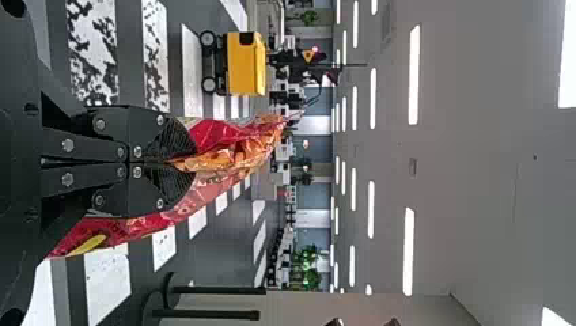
Check which of the point at 257,184 and the point at 436,156 is farther from the camera.
The point at 257,184.
depth check: the point at 177,59 beyond the point at 239,102?
Nope.
I need to know which is nearer the camera, the point at 367,33 or the point at 120,313.
The point at 120,313.
If you stretched a string from the point at 257,184 straight to the point at 177,59, how long would it be? Report lengths in m. Round it.
4.3 metres.
what depth is the point at 348,196 at
Report lengths in m. Round it.
9.3 metres.
